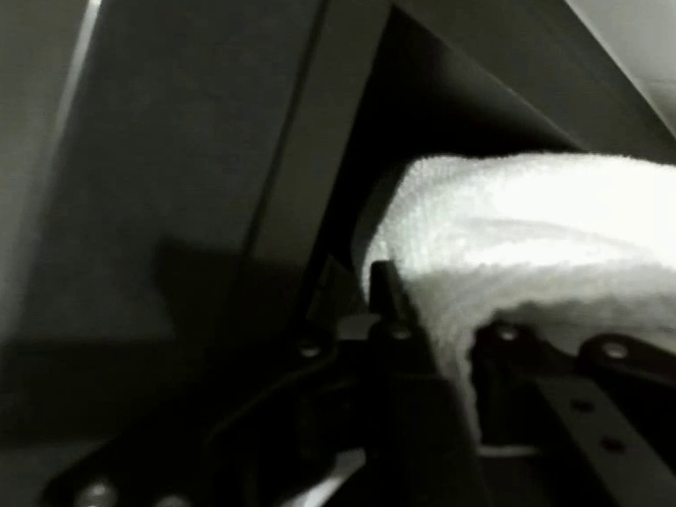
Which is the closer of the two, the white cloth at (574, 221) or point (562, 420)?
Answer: point (562, 420)
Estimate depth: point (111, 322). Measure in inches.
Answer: 3.8 in
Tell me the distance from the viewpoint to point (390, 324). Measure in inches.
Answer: 5.2 in
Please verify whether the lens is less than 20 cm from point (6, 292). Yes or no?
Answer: yes
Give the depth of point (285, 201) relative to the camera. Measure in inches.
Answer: 4.6 in
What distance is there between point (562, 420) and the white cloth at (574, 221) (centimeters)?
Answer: 6.6 cm
